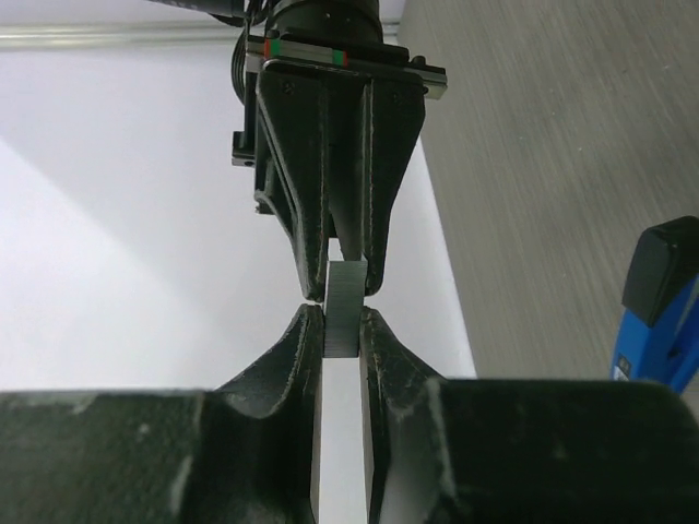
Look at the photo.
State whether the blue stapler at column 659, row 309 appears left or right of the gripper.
Right
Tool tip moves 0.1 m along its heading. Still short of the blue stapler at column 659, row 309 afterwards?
No
